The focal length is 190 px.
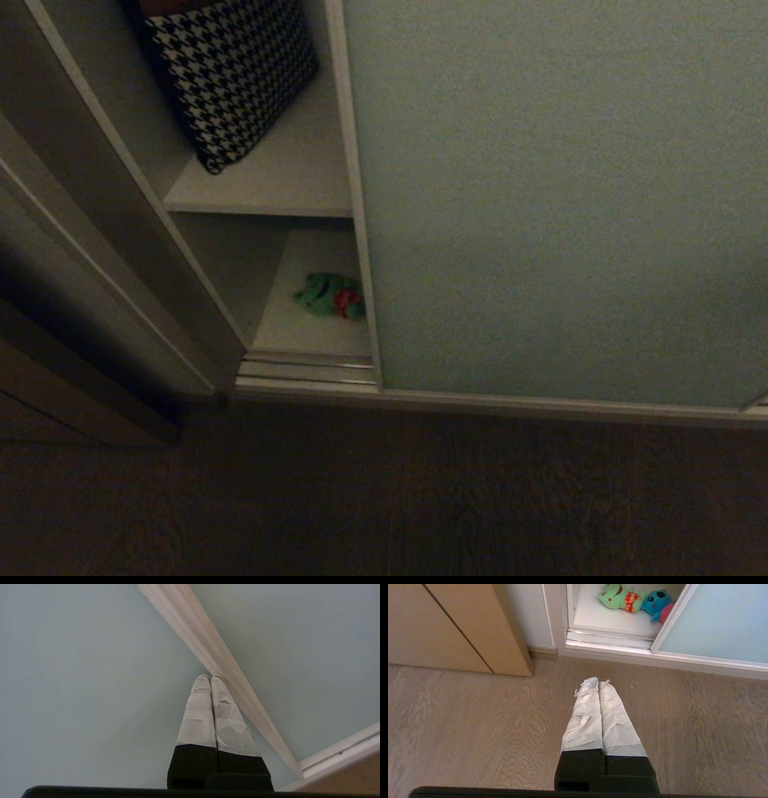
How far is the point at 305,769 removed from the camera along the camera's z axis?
60.1 centimetres

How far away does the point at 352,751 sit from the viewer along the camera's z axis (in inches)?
22.44

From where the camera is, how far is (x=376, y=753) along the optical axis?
2.028 ft

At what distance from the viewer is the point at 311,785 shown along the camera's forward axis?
2.141 feet

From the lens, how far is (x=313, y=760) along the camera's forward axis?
1.914 ft

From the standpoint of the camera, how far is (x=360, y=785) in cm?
59.9

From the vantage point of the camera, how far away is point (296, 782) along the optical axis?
1.994 ft
